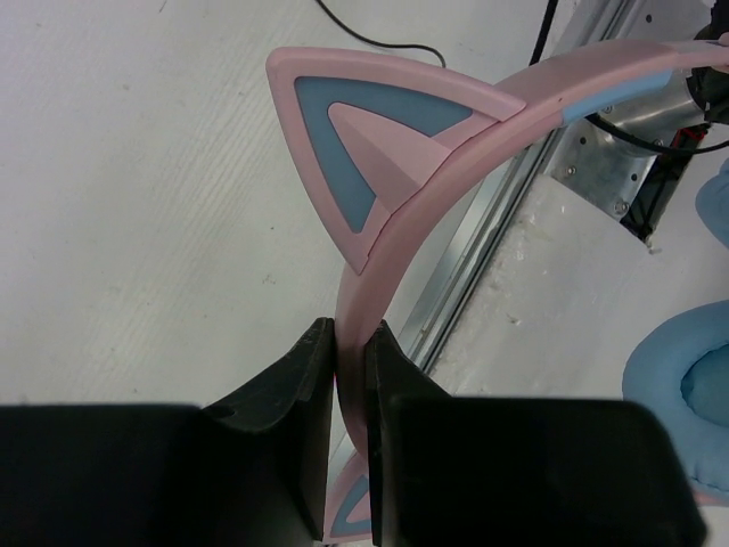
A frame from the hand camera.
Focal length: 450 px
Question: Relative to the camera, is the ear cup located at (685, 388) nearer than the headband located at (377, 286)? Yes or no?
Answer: no

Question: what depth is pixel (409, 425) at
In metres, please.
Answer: 0.035 metres

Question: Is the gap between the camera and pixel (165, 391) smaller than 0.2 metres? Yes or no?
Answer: no

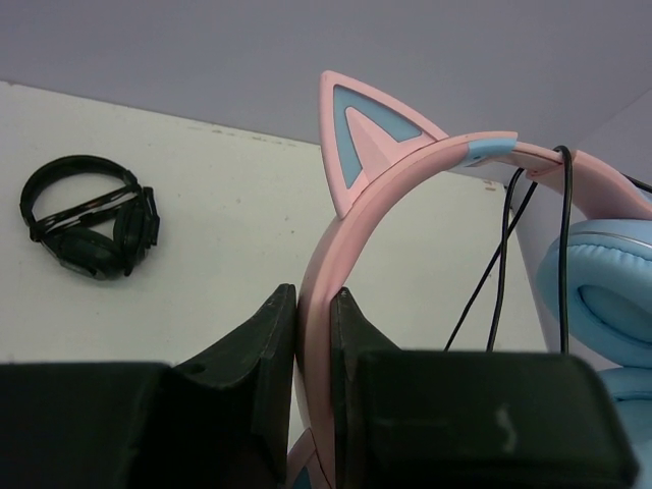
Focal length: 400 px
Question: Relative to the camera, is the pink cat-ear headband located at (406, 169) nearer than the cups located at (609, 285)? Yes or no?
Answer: yes

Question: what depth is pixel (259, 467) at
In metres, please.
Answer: 0.076 metres

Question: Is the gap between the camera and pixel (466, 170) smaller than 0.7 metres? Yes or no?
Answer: no

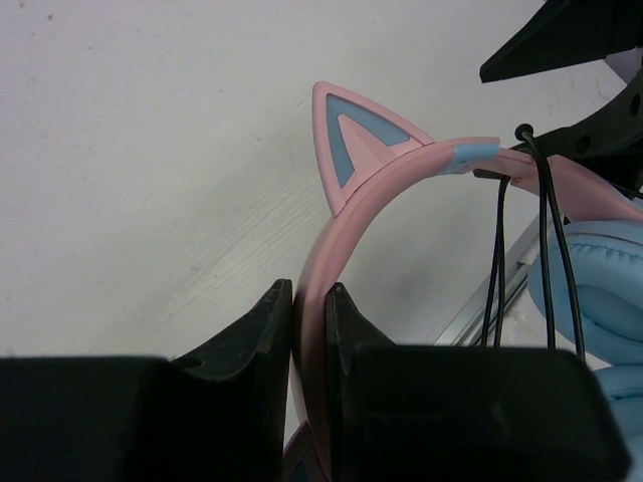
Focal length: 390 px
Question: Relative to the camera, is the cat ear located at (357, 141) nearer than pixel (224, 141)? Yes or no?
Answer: yes

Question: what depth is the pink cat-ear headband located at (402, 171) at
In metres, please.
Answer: 0.143 metres

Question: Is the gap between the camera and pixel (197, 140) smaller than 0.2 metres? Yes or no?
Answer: no

